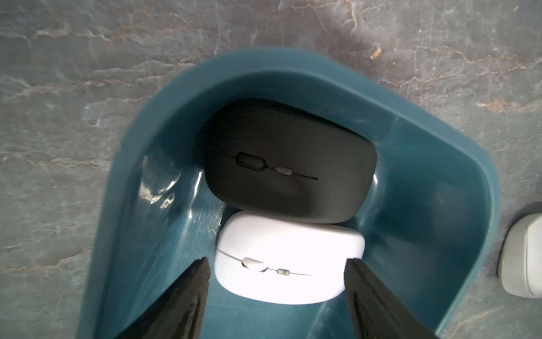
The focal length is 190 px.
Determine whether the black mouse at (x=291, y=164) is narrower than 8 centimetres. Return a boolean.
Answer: True
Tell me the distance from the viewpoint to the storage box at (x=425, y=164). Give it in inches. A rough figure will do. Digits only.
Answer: 4
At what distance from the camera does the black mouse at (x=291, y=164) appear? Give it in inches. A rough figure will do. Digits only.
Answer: 4
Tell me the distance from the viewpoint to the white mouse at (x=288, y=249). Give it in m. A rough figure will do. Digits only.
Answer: 0.12
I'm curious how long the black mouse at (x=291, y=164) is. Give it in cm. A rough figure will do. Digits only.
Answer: 10
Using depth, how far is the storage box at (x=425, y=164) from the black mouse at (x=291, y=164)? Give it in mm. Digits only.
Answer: 73
